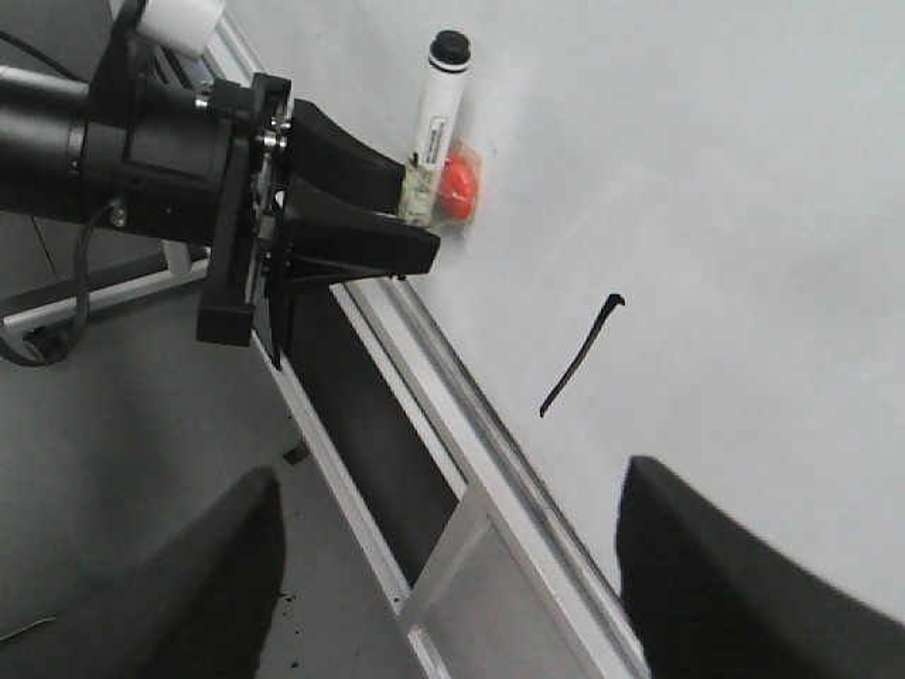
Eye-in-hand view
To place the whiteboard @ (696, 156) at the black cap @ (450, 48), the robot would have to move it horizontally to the left in the image.
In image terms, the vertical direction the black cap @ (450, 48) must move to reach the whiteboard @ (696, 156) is down.
